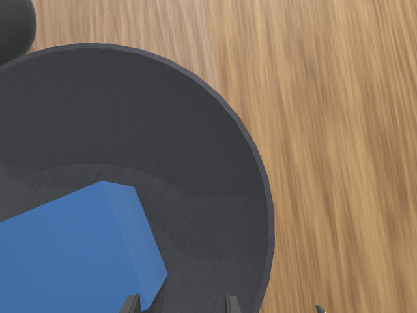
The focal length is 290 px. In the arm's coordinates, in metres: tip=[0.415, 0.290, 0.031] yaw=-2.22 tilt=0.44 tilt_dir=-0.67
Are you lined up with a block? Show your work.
Block: at (80, 254)
Spot straight below the gripper: (193, 264)
Gap right in the picture ≈ -0.044 m
Gap up in the picture ≈ 0.015 m
Picture right, in the arm's axes = (cos(yaw), sin(yaw)) = (cos(-2.22), sin(-2.22)) = (-0.605, -0.797)
Picture up, in the arm's axes = (-sin(yaw), cos(yaw)) = (0.797, -0.605)
Move = gap right × picture right + gap up × picture up = -0.044 × (-0.605, -0.797) + 0.015 × (0.797, -0.605) = (0.039, 0.026) m
Target = tip + move = (0.415, 0.290) + (0.039, 0.026) = (0.454, 0.316) m
Length of the move = √(0.039² + 0.026²) = 0.047 m
Lined up (within 0.02 m)? 0.047 ≥ 0.02, so no
